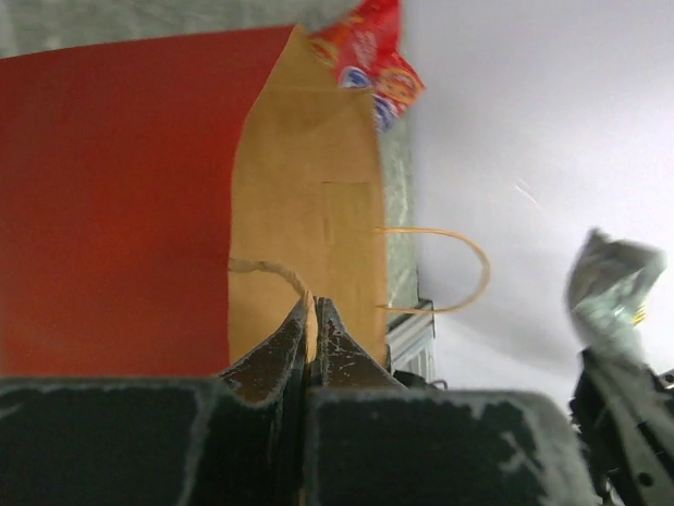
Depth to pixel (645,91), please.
62.7 centimetres.
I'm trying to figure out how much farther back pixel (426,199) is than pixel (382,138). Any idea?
14.5 centimetres.
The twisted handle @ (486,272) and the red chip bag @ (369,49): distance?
49.8 centimetres.
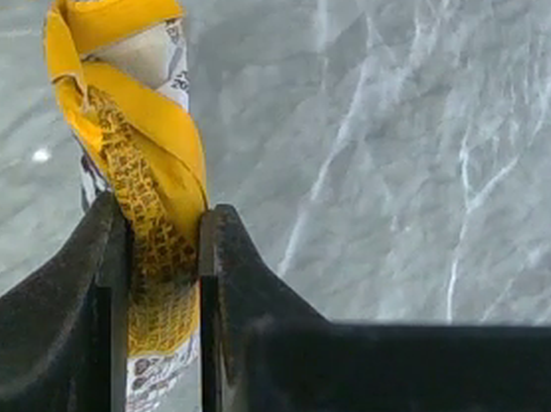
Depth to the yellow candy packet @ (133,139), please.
13.2 centimetres.
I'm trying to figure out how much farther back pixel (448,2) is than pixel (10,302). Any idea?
18.9 centimetres.
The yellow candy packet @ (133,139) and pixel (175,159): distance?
0.9 centimetres.
